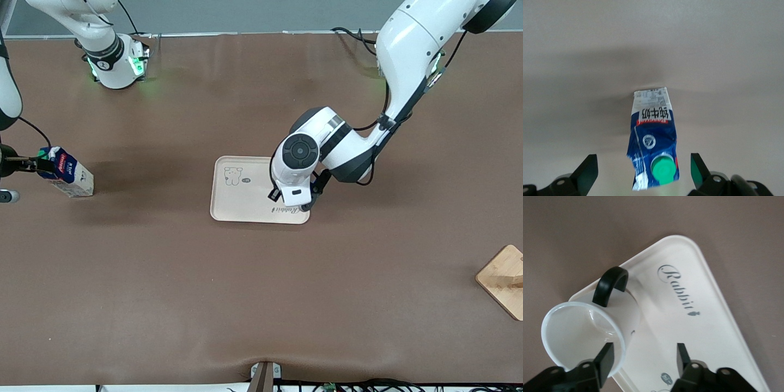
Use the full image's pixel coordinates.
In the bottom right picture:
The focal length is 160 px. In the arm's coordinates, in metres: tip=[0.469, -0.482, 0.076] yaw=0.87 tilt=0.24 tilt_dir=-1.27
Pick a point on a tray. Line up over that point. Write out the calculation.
Tray: pixel (702, 318)
Spot straight below the gripper: (655, 321)
Gap right in the image ≈ 0.069 m
Gap up in the image ≈ 0.008 m
Image right, in the arm's axes = (cos(yaw), sin(yaw)) = (cos(0.87), sin(0.87)) = (0.645, 0.764)
Image up, in the arm's axes = (-sin(yaw), cos(yaw)) = (-0.764, 0.645)
Move = gap right · image right + gap up · image up = 0.069 · (0.645, 0.764) + 0.008 · (-0.764, 0.645) = (0.038, 0.058) m
Target = tip + move = (0.469, -0.482) + (0.038, 0.058) = (0.507, -0.424) m
Length of the move = √(0.038² + 0.058²) = 0.069 m
Lined up before the move (within 0.02 m)? 0.069 ≥ 0.02, so no
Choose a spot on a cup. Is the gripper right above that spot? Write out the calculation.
Cup: pixel (591, 330)
Spot straight below the gripper: (655, 321)
Gap right in the image ≈ -0.095 m
Gap up in the image ≈ -0.011 m
Image right, in the arm's axes = (cos(yaw), sin(yaw)) = (cos(0.87), sin(0.87)) = (0.645, 0.764)
Image up, in the arm's axes = (-sin(yaw), cos(yaw)) = (-0.764, 0.645)
Move = gap right · image right + gap up · image up = -0.095 · (0.645, 0.764) + (-0.011) · (-0.764, 0.645) = (-0.053, -0.080) m
Target = tip + move = (0.469, -0.482) + (-0.053, -0.080) = (0.416, -0.562) m
Length of the move = √((-0.053)² + (-0.080)²) = 0.096 m
Lined up (within 0.02 m)? 0.096 ≥ 0.02, so no
